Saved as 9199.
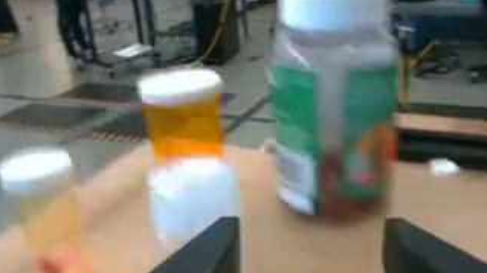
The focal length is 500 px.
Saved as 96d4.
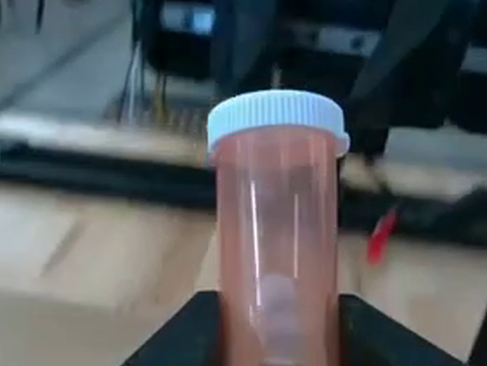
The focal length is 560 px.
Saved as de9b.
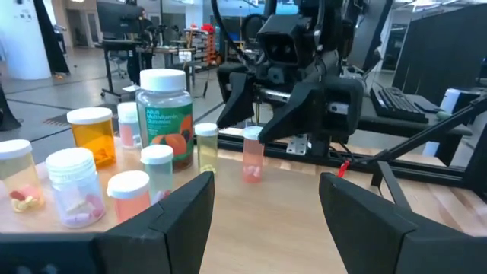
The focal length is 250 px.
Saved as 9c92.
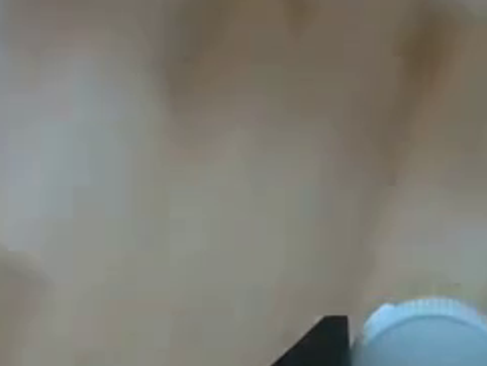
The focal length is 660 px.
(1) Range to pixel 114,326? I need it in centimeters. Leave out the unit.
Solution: 30.6
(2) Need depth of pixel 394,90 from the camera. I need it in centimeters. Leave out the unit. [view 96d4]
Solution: 20.8
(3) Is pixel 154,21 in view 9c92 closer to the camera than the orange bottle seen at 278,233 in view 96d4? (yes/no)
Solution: no
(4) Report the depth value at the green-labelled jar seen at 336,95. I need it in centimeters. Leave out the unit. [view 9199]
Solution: 22.2
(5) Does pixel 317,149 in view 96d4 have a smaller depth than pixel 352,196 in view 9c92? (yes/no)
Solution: yes
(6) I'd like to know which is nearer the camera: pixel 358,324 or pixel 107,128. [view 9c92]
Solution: pixel 358,324
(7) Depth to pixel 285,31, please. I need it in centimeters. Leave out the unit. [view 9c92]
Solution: 31.3
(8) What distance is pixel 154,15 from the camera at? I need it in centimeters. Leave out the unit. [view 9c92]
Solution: 32.9
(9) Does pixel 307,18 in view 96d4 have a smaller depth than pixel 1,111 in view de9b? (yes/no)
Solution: yes
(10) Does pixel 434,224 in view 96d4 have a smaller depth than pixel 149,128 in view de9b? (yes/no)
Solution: no
